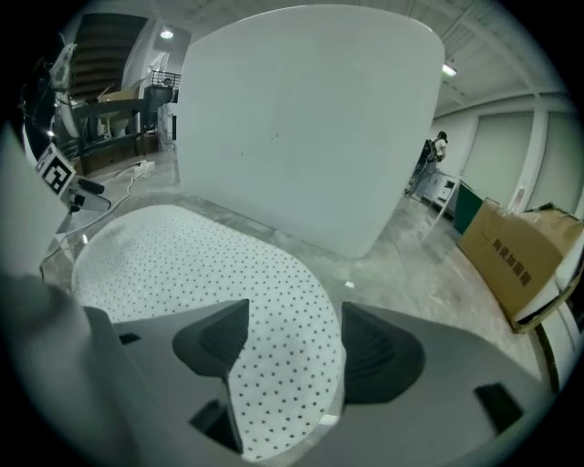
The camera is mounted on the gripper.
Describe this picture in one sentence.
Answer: A fisheye view past two dark gripper fingers shows a white dotted cloth or mat, a large pale upright panel behind it, and a cluttered room with a cardboard box on the right.
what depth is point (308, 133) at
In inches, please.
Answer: Around 9.0 inches.
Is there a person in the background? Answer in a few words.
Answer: Yes, on the right side.
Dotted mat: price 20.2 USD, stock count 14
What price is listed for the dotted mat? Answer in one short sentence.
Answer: The dotted mat is listed at 20.2 USD.
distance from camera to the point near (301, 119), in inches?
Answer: Around 8.6 inches.
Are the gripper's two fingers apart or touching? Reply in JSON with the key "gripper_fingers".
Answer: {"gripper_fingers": "apart"}
